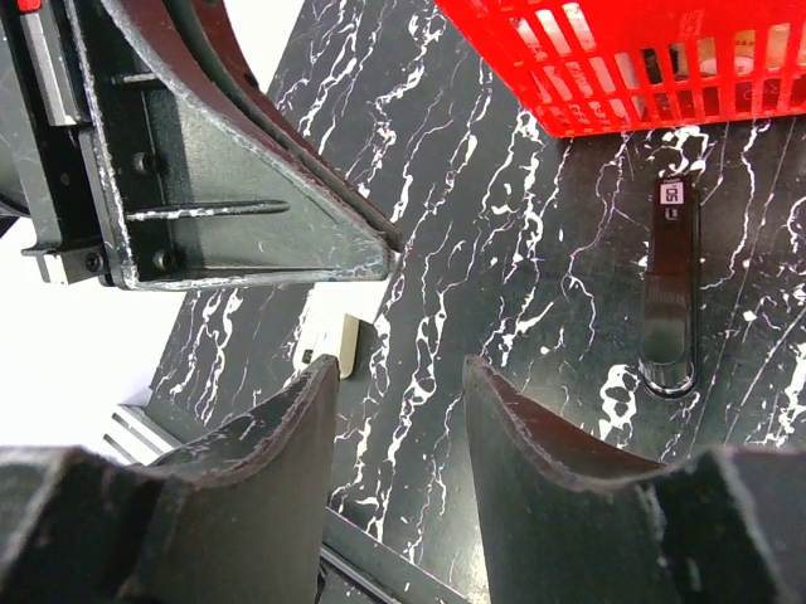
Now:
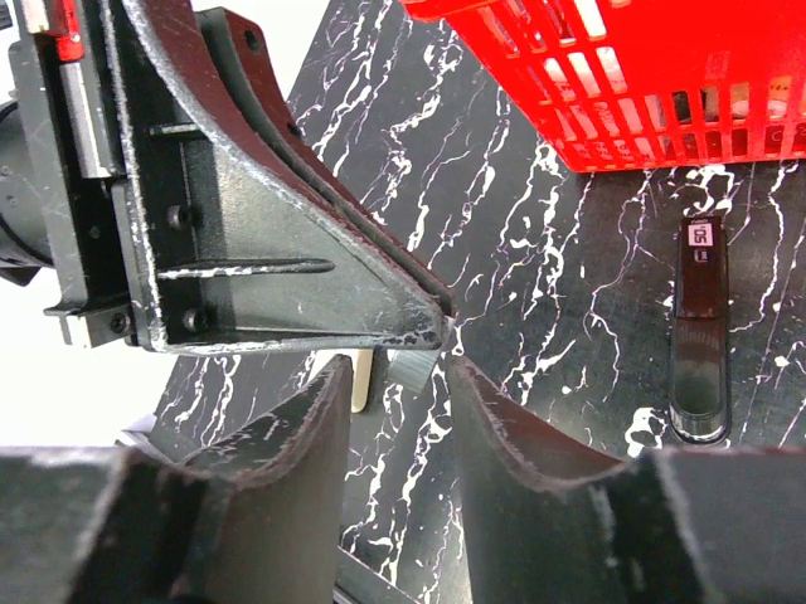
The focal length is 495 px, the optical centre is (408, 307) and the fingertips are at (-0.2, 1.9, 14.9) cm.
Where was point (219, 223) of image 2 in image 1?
[183, 169]
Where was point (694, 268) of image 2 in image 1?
[665, 227]
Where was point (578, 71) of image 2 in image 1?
[547, 29]
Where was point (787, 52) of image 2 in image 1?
[751, 5]
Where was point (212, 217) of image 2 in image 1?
[175, 163]
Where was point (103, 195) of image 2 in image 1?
[72, 144]
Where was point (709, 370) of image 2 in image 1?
[675, 322]
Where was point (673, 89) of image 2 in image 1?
[641, 47]
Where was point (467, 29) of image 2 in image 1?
out of view
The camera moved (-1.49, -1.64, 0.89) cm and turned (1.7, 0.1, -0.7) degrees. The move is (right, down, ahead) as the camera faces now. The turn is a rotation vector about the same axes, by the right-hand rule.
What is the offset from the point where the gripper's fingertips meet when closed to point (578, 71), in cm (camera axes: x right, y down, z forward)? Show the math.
Same point in image 1: (547, 29)
Lens distortion: small
With the camera's turn undone = (547, 29) rotated by (-1.7, -0.1, 0.7) degrees = (547, 50)
Parallax in x = 547 − 578 = -31 px
Pixels from centre = 547 − 408 = 139 px
Depth = (focal length × move right − pixels from centre × move ahead) ÷ parallax = (495 × (-1.49) − 139 × 0.89) ÷ (-31) = (-737.55 − 123.71) ÷ (-31) = -861.26 ÷ (-31) = 27.8 cm
Right of the camera ≈ 9.7 cm
Down from the camera ≈ -13.4 cm
From the fingertips = (right, down, depth) − fingertips = (9.7, -13.4, 27.8) − (-0.2, 1.9, 14.9) = (9.9, -15.3, 12.9) cm
Is that point where the fingertips would close? no
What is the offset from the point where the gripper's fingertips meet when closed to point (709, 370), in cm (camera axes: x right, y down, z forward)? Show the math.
Same point in image 1: (675, 322)
Lens distortion: small
With the camera's turn undone = (675, 322) rotated by (-1.7, -0.1, 0.7) degrees = (674, 340)
Parallax in x = 674 − 709 = -35 px
Pixels from centre = 674 − 408 = 266 px
Depth = (focal length × move right − pixels from centre × move ahead) ÷ parallax = (495 × (-1.49) − 266 × 0.89) ÷ (-35) = (-737.55 − 236.74) ÷ (-35) = -974.29 ÷ (-35) = 27.8 cm
Right of the camera ≈ 17.1 cm
Down from the camera ≈ 3.6 cm
From the fingertips = (right, down, depth) − fingertips = (17.1, 3.6, 27.8) − (-0.2, 1.9, 14.9) = (17.3, 1.7, 12.9) cm
Is that point where the fingertips would close? no
